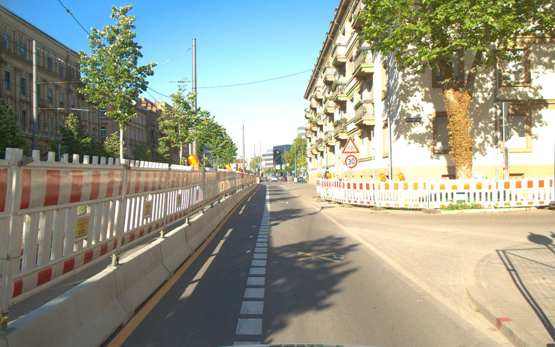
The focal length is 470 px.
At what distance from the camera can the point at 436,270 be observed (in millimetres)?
7426

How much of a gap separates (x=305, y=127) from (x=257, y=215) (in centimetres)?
6230

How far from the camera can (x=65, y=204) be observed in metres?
3.55

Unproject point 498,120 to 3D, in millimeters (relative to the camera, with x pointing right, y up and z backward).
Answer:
(10954, 2405, -23642)

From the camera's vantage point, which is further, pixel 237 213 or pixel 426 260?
pixel 237 213

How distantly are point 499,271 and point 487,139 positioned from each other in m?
18.2

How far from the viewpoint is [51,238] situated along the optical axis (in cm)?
339

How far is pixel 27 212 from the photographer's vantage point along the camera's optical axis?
3011 mm

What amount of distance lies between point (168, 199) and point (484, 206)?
12660mm

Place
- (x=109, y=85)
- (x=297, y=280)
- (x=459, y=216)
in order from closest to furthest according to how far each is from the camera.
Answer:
1. (x=297, y=280)
2. (x=109, y=85)
3. (x=459, y=216)

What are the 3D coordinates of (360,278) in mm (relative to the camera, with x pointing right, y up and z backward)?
(1197, -1556, -7098)

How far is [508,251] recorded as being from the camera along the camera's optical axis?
8.80 m

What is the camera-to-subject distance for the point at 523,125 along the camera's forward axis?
23872mm

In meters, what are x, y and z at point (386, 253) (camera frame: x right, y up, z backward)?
(2.04, -1.53, -9.06)

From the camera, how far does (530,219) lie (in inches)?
539

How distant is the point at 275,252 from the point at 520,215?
9.29 metres

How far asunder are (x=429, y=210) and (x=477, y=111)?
31.2 ft

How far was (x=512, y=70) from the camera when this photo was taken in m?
23.9

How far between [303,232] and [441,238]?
3.60 metres

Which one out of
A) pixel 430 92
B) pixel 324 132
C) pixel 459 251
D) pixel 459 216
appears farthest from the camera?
pixel 324 132

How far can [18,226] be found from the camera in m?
2.94

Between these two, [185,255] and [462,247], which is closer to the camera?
[185,255]

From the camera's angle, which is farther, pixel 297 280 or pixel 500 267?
pixel 500 267
